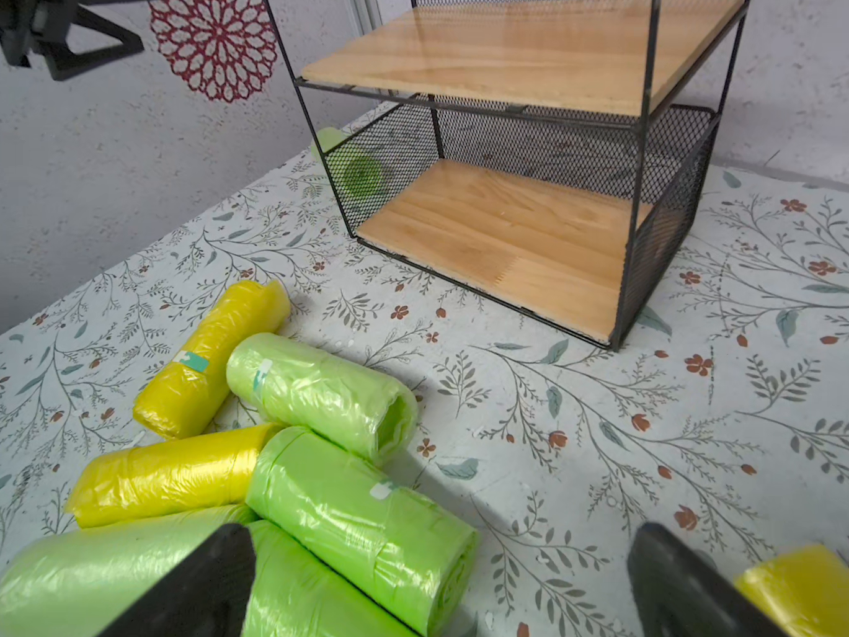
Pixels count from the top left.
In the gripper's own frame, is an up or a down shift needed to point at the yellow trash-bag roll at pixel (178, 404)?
Down.
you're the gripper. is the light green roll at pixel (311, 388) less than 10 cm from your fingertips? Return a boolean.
False
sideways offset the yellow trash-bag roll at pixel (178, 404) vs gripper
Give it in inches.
7.7 in to the left.
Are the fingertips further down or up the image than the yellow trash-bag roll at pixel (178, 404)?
Down.
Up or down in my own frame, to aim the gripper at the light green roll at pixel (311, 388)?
Down.
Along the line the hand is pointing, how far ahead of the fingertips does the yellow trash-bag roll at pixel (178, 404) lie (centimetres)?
18.2 cm.
